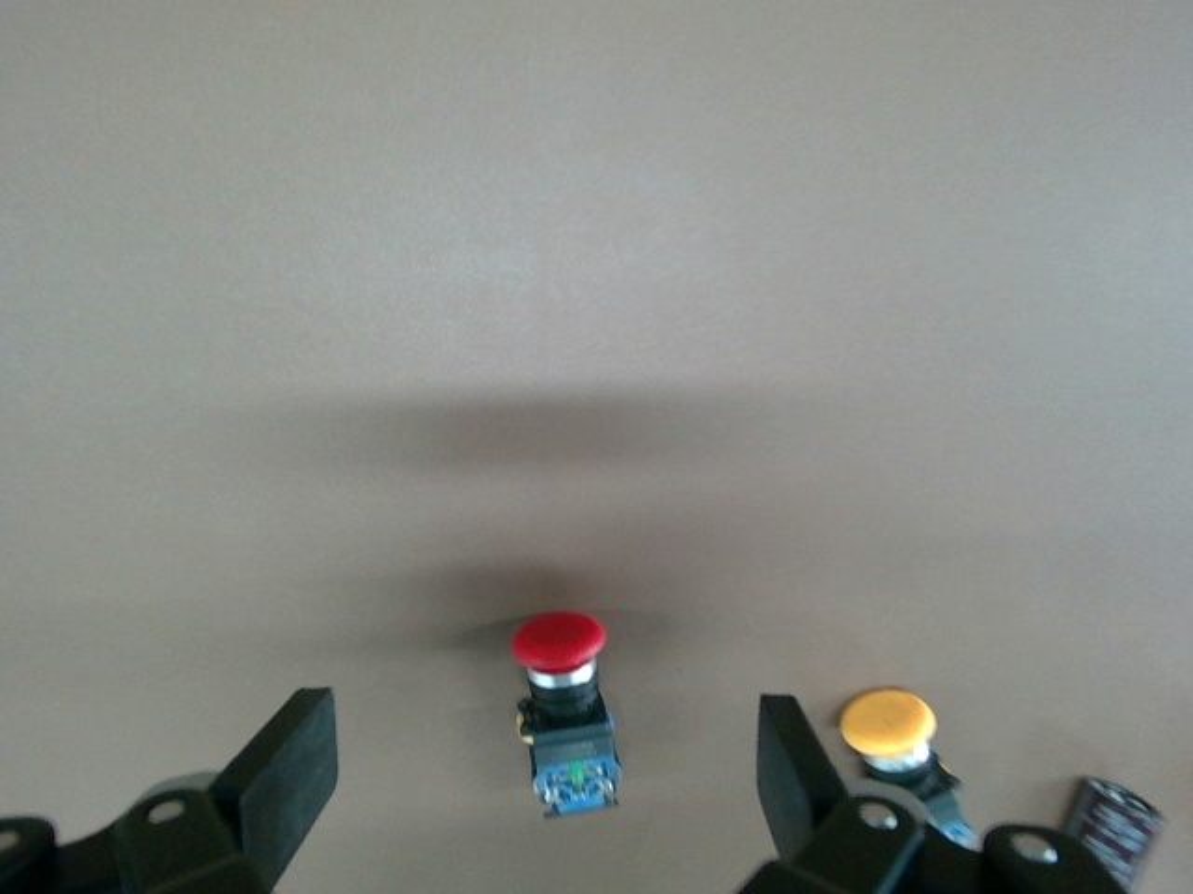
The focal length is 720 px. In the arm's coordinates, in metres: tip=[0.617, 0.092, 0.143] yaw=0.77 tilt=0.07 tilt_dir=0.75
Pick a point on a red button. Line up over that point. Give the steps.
Red button: at (560, 643)
Spot straight below the gripper: (549, 550)
Error right in the image ≈ 0.003 m
Error up in the image ≈ -0.032 m
Image right, in the arm's axes = (cos(yaw), sin(yaw)) = (cos(0.77), sin(0.77)) = (0.718, 0.696)
Image up, in the arm's axes = (-sin(yaw), cos(yaw)) = (-0.696, 0.718)
Move = error right × image right + error up × image up = 0.003 × (0.718, 0.696) + (-0.032) × (-0.696, 0.718) = (0.024, -0.021) m
Target = tip + move = (0.617, 0.092) + (0.024, -0.021) = (0.641, 0.071) m
Length of the move = √(0.024² + (-0.021)²) = 0.032 m
Lined up already (within 0.02 m)? 0.032 ≥ 0.02, so no
